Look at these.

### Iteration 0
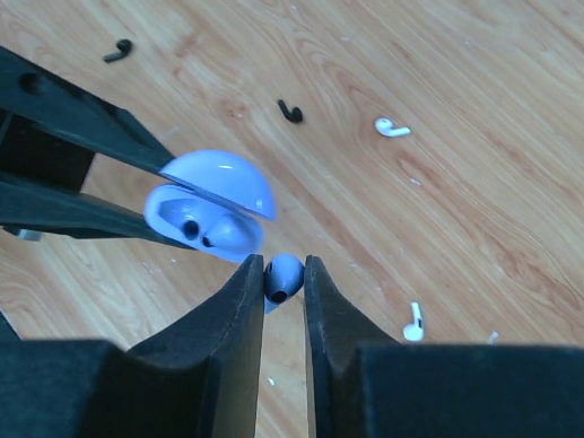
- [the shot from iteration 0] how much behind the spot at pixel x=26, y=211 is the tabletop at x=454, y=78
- 10.3 in
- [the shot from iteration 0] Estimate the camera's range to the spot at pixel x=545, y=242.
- 15.4 in

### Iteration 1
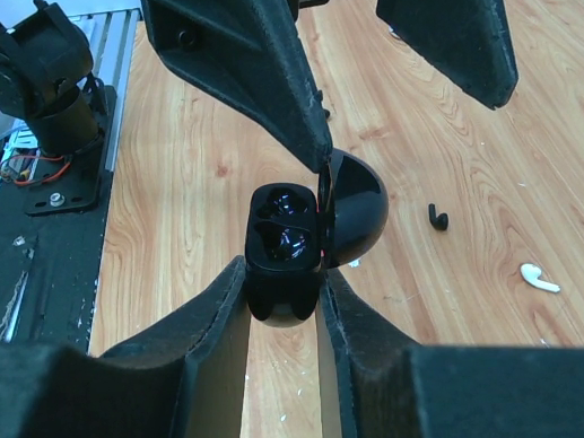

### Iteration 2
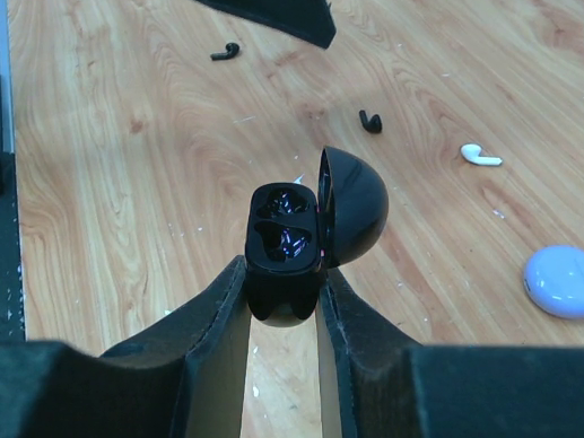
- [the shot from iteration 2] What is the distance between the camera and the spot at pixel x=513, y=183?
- 13.5 in
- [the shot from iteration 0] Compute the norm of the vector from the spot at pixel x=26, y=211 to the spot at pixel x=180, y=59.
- 12.4 in
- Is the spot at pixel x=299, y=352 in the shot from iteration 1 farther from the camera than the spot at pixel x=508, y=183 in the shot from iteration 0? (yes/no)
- No
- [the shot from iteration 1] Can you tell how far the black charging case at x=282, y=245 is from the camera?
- 4.9 in
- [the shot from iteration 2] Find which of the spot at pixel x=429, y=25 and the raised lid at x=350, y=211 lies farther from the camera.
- The spot at pixel x=429, y=25
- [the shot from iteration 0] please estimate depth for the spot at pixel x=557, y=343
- 15.0 in
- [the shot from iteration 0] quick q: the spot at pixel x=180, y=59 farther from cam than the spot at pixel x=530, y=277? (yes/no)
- Yes
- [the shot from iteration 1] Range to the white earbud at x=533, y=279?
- 14.1 in
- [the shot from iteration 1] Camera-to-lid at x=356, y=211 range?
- 4.5 in
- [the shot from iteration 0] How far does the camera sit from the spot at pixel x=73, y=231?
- 8.6 in
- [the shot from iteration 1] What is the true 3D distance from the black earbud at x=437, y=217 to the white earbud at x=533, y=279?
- 3.7 in
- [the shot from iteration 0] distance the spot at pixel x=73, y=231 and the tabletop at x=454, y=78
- 14.7 in
